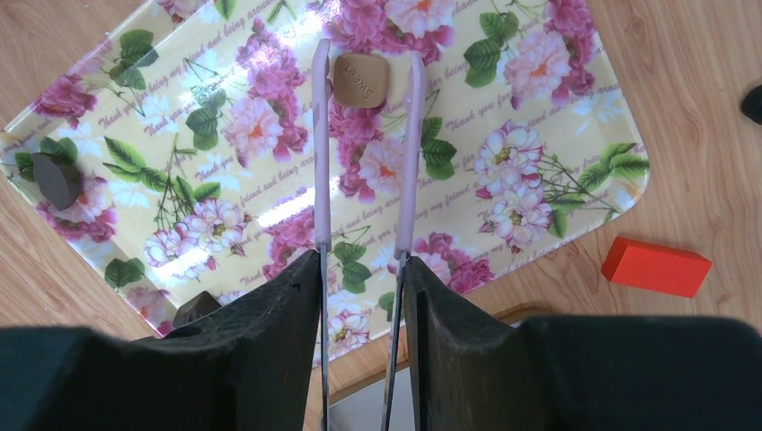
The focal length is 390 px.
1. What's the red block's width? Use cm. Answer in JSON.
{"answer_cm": 2.8}
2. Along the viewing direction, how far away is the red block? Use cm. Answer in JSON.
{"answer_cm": 21.6}
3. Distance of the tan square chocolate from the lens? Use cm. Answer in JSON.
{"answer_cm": 19.2}
